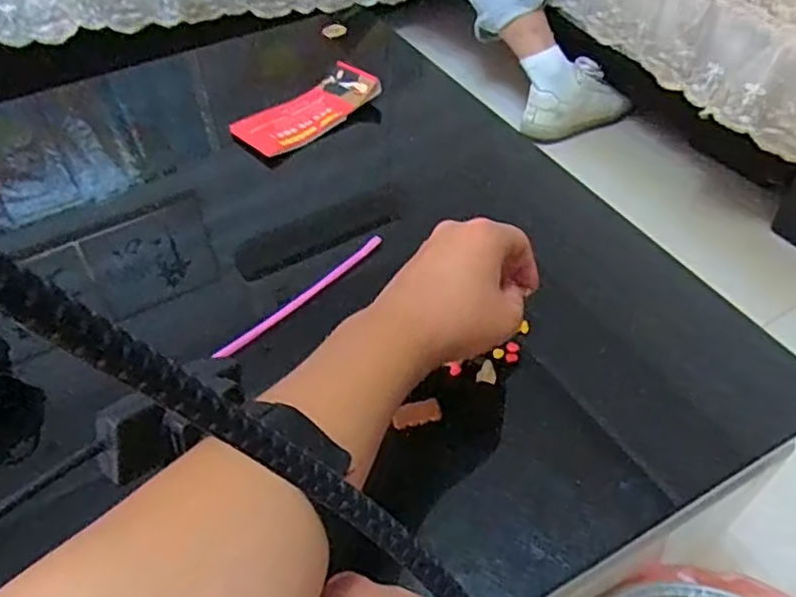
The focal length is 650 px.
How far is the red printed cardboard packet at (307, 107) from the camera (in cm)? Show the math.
Edge pixels: (248, 146), (371, 74)
Real size ≈ 14.8 cm
Apparent size = √((371 − 248)² + (146 − 74)²) = 143 px
Depth = focal length × real size ÷ apparent size = 650 × 14.8 ÷ 143 = 67.3 cm
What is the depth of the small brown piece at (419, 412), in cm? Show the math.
Edge pixels: (391, 419), (441, 409)
Real size ≈ 3.3 cm
Apparent size = √((441 − 391)² + (419 − 409)²) = 51 px
Depth = focal length × real size ÷ apparent size = 650 × 3.3 ÷ 51 = 42.1 cm
